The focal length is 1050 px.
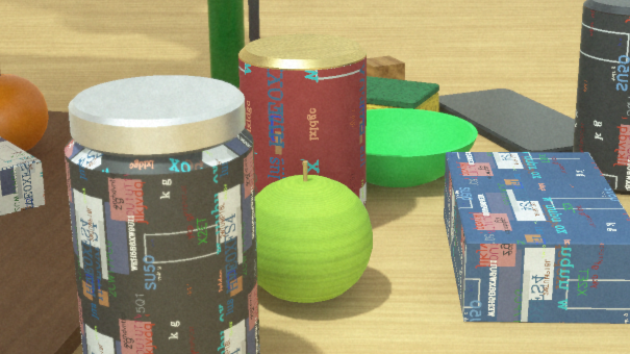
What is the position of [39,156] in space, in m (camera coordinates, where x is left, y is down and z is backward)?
(0.193, -0.014, -0.737)

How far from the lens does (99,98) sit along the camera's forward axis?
425 millimetres

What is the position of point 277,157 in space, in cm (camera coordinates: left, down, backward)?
(2.1, -1.1, -59.5)

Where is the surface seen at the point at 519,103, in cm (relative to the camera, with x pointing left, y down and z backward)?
(-16.5, -5.9, -85.4)

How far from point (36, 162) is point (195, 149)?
265 mm

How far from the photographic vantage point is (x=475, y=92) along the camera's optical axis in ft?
2.913

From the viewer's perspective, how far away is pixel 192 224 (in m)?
0.409

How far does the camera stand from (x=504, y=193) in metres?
0.568

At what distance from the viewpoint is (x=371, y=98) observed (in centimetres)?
80.1

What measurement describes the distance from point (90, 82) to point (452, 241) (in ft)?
1.596

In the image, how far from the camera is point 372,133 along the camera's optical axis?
0.754 meters

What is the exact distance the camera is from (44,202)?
0.649 meters

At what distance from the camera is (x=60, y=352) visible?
1.591 feet

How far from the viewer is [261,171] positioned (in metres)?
0.604

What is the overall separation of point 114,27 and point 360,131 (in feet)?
2.138
